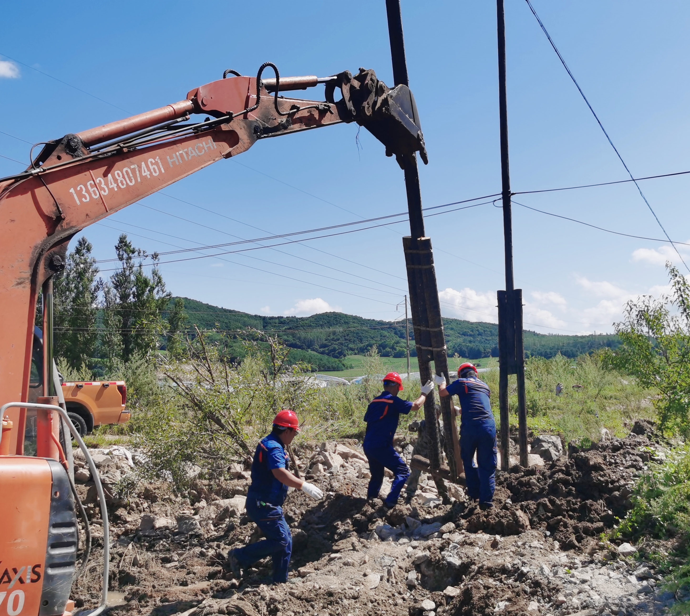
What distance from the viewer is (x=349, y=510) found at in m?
7.12

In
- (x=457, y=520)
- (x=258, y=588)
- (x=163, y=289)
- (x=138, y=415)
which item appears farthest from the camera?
(x=163, y=289)

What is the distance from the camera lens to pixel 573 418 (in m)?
12.8

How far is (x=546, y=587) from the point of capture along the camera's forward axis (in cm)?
458

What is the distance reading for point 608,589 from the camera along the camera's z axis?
4.38 metres

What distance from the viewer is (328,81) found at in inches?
249

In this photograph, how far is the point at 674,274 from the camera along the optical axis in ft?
35.1

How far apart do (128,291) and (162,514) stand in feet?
97.4

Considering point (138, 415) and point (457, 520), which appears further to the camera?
point (138, 415)

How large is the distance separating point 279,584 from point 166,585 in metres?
1.62

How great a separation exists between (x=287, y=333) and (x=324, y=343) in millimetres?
13021

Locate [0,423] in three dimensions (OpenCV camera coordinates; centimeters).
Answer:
(-188, 63, 305)

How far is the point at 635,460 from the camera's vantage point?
738 cm

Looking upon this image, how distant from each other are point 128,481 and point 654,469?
23.9 feet

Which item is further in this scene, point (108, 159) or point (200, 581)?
point (200, 581)

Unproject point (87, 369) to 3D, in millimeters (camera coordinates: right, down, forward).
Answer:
(-12280, 2946, 26672)

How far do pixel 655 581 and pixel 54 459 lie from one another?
14.6 feet

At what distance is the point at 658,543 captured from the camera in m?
4.82

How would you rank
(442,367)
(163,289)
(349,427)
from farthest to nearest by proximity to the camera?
(163,289)
(349,427)
(442,367)

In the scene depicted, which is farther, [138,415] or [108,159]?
[138,415]

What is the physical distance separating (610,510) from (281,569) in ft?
11.7

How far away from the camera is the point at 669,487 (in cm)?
536

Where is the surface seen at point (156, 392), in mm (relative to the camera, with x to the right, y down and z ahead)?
(-3931, 1764, 11688)
